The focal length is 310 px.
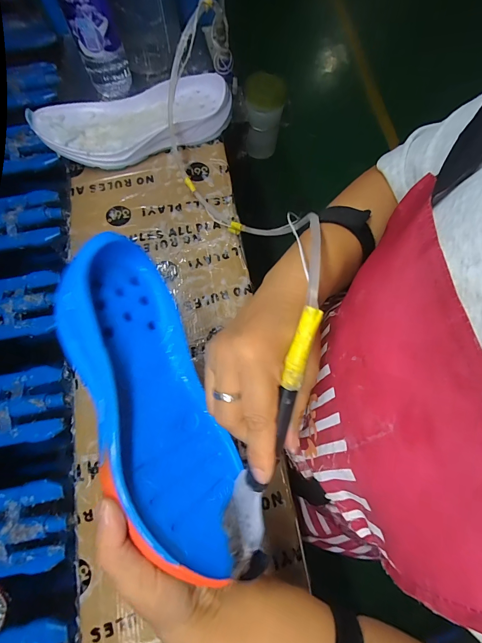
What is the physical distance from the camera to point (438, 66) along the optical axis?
105.7 centimetres

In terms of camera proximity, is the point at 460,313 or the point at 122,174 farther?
the point at 122,174

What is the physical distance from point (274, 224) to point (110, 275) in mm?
944

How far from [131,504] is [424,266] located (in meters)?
0.214

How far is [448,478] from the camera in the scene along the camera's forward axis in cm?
13.5

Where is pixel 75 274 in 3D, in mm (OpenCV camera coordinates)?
(-113, -32, 209)

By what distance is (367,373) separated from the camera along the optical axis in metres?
0.177

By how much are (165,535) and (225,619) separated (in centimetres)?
7.2

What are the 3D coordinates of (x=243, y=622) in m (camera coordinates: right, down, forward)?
(0.001, 0.197, 0.201)

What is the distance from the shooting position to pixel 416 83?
114.8 cm

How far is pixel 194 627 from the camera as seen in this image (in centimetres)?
19.6

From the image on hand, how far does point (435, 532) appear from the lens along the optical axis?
13.9 cm

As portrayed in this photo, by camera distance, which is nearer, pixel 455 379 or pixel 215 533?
pixel 455 379

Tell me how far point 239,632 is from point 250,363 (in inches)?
7.01

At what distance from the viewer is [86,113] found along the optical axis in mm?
453

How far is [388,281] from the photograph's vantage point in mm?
178

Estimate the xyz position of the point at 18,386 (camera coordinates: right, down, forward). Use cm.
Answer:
(-29.6, 8.6, 40.9)

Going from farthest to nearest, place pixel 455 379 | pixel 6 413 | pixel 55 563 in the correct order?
1. pixel 6 413
2. pixel 55 563
3. pixel 455 379

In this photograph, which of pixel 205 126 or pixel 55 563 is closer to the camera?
pixel 55 563

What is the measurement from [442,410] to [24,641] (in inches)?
19.69

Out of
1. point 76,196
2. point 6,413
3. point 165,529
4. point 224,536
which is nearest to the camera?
point 165,529

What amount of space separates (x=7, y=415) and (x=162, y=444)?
1.002 ft

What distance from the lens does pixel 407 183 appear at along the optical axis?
0.840 feet
